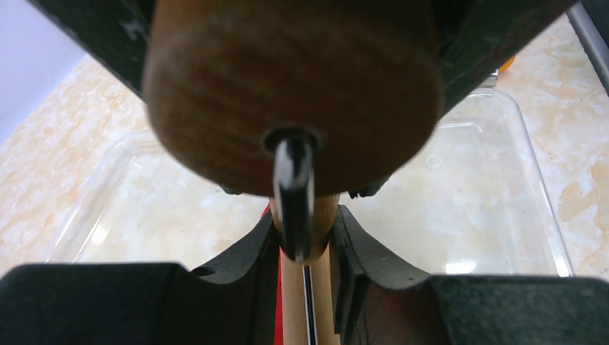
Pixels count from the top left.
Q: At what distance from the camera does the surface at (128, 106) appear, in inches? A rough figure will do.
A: 16 inches
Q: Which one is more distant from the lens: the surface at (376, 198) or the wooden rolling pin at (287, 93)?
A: the surface at (376, 198)
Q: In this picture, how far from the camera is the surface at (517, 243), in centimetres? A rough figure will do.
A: 19 centimetres
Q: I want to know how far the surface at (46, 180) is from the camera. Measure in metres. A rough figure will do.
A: 0.36 metres
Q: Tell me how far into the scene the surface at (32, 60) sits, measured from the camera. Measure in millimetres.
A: 509 millimetres
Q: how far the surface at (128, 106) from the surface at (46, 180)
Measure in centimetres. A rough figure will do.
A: 13 centimetres
